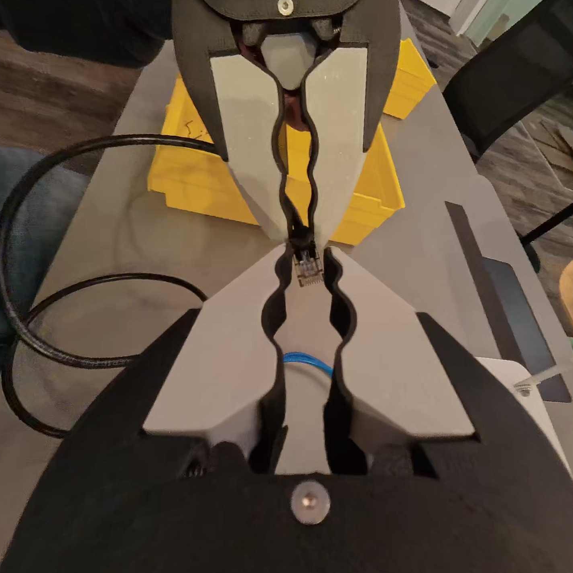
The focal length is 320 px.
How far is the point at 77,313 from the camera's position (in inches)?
12.41

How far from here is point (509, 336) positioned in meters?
0.489

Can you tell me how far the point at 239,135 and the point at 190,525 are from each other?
140 millimetres

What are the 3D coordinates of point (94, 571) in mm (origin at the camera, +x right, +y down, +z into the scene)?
(-25, 37, 45)

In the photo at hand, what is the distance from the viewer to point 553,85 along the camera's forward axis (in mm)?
909

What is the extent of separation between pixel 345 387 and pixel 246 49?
0.148 m

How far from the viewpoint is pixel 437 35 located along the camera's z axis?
372.9 centimetres

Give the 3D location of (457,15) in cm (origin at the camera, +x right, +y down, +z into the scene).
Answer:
(227.9, -358.8, 402.0)

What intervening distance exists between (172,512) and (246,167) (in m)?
0.134

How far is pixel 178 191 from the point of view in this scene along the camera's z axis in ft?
1.233

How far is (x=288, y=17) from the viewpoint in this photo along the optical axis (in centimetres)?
12.4

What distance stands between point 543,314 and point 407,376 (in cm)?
64.0

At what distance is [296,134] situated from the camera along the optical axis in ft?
1.704

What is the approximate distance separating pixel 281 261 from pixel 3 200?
1.225 feet

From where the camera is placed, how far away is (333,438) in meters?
0.327

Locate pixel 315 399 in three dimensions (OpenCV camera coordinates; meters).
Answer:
(0.034, 0.119, 0.344)

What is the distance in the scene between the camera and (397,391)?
70 millimetres
